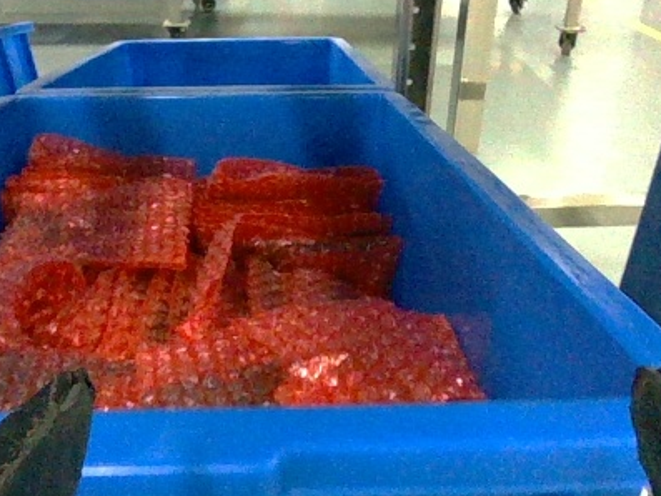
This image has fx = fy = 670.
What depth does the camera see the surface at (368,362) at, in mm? Around 304 millimetres
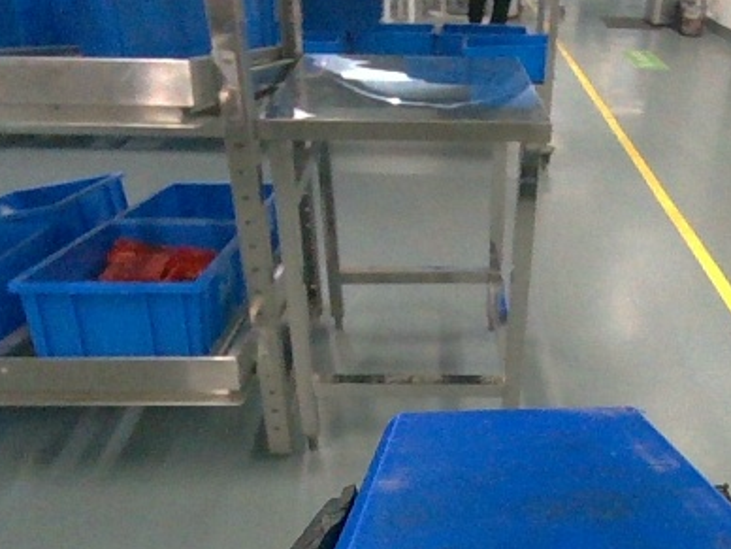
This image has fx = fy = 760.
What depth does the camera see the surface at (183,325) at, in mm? Around 1509 millimetres
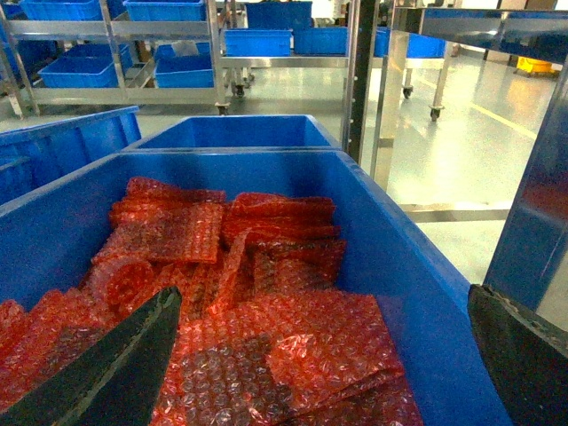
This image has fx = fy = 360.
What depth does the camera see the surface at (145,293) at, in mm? Around 322 millimetres
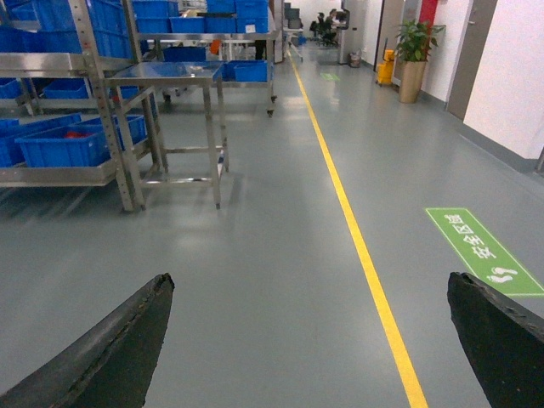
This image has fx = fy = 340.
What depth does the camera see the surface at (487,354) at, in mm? Around 85 millimetres
